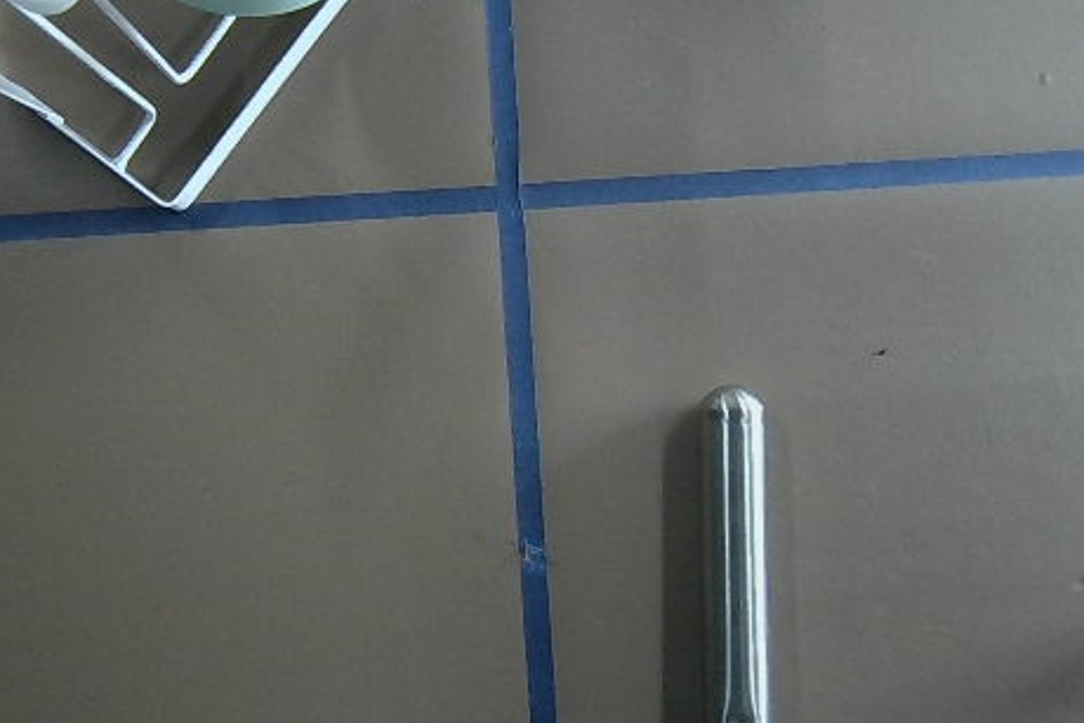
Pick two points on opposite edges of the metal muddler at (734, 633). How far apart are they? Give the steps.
Actual size ~ 2.2 cm
Edge pixels: (708, 634), (770, 633)
Size in pixels = sqrt((770 - 708)**2 + (634 - 633)**2) = 62 px
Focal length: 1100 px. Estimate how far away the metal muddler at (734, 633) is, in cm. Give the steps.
Distance = focal length * actual size / size in pixels = 1100 * 2.2 / 62 = 39.0 cm
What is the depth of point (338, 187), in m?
0.41
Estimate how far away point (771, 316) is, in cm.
41.1
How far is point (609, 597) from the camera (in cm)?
40.6
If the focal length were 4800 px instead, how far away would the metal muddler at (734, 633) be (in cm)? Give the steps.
Distance = focal length * actual size / size in pixels = 4800 * 2.2 / 62 = 170.3 cm
